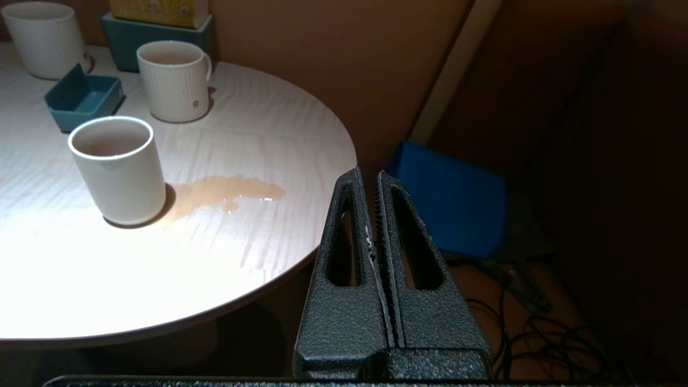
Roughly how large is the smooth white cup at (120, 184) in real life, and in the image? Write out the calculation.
True size ≈ 11.8 cm
Edges: (106, 117), (130, 225)
Apparent size = √((130 - 106)² + (225 - 117)²) = 111 px
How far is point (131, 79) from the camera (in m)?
0.62
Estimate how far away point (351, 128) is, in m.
0.91
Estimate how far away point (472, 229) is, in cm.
81.8
